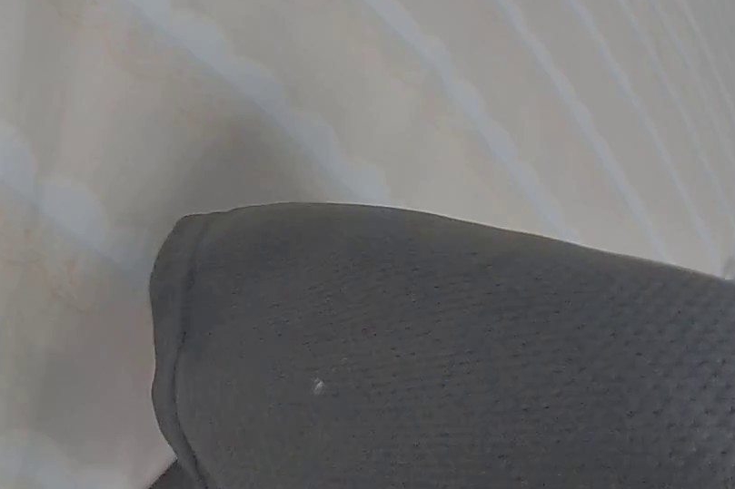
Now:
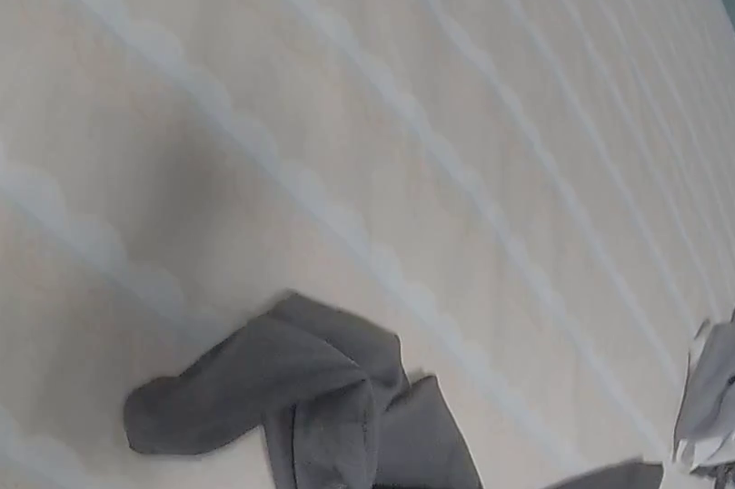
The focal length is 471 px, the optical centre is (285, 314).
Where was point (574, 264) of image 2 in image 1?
[573, 172]
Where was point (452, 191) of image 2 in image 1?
[404, 59]
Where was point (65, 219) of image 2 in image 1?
out of view
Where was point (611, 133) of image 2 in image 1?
[614, 36]
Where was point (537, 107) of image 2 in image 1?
out of view
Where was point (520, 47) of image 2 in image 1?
out of view
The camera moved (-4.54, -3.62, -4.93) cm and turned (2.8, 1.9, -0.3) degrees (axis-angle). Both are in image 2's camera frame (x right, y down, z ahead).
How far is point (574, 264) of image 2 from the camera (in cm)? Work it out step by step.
Match in image 1: (573, 172)
Lens distortion: too large to triangulate
Depth ≈ 31.3 cm
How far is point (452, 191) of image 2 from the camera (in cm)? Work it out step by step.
Match in image 1: (404, 59)
Lens distortion: too large to triangulate
Depth ≈ 24.9 cm
